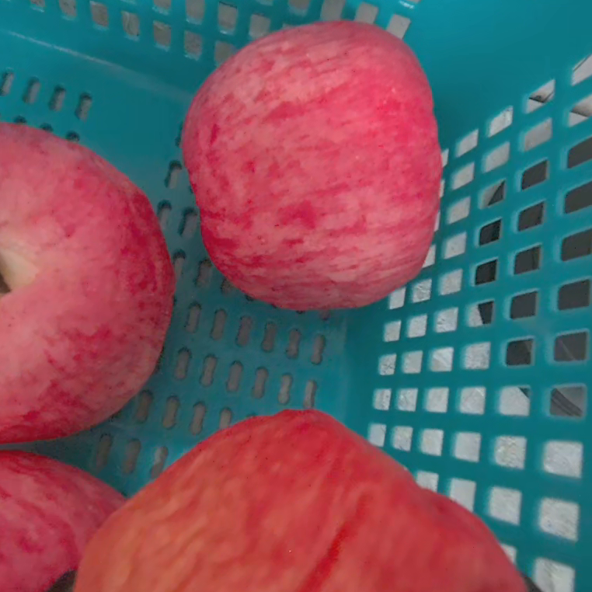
Width-wise, the red apple at (312, 131) comes in at 62 millimetres.
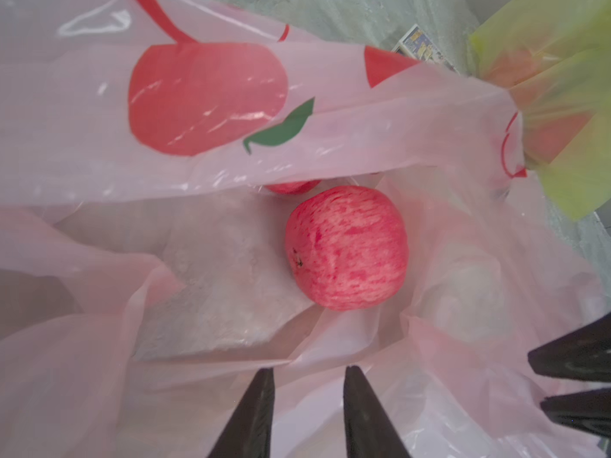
Width-wise, the round red apple at (347, 251) comes in at 76 millimetres.
